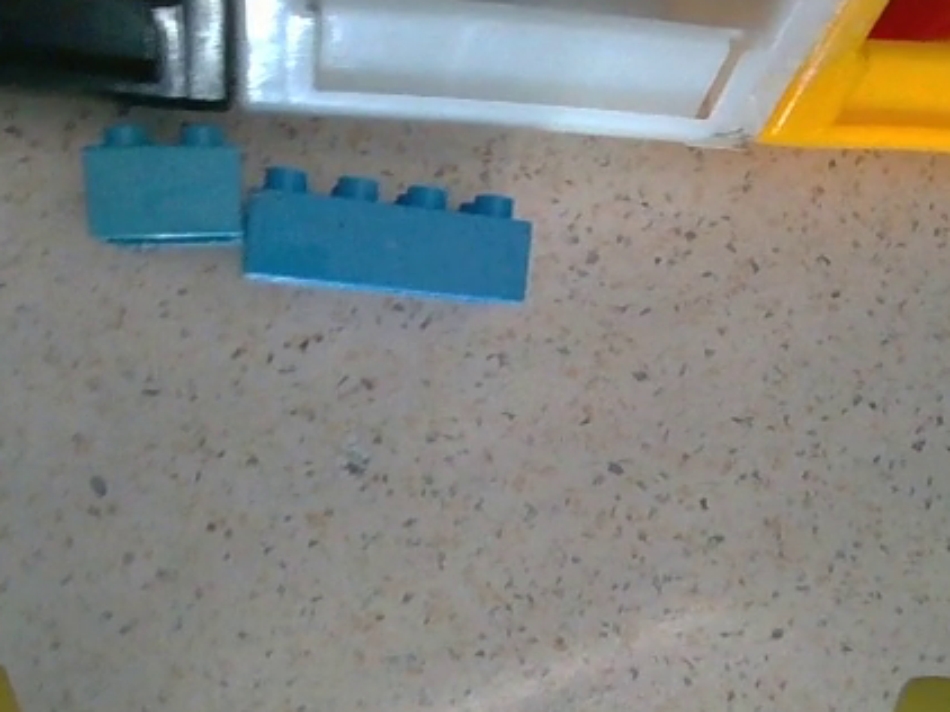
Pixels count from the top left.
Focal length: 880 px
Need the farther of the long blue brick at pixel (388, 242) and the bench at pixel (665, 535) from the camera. The bench.
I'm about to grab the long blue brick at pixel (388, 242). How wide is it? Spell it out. Twenty millimetres.
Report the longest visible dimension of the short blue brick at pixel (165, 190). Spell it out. Thirty-two millimetres.
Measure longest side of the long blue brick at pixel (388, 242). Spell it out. Sixty-three millimetres.
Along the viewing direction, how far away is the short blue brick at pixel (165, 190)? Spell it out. One hundred eighty-four millimetres.
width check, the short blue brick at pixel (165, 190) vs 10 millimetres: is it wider Yes.
